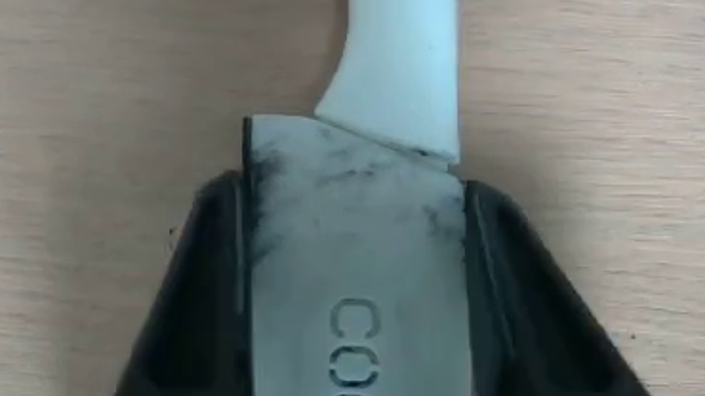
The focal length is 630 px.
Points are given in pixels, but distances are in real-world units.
Measure the straight-line distance from point column 572, row 54 to point column 8, row 141. A rough figure will do.
12 centimeters
Estimate the distance that separates point column 305, row 77 and point column 591, row 238. A rough figure will do.
7 centimeters
How far apart are point column 704, row 0 and point column 698, row 277 in real space, point to point? A rough figure will do.
6 centimeters
What's the distance from my viewpoint to point column 96, row 198? A rough figure will do.
13 centimeters
Please report the distance between the lens and point column 305, row 77. A rough figure will do.
13 centimeters
How far into the scene is point column 591, row 238, counting from the camera? A rough figure will do.
14 centimeters
Estimate the distance between the camera and point column 572, row 54. A rough figure will do.
14 centimeters
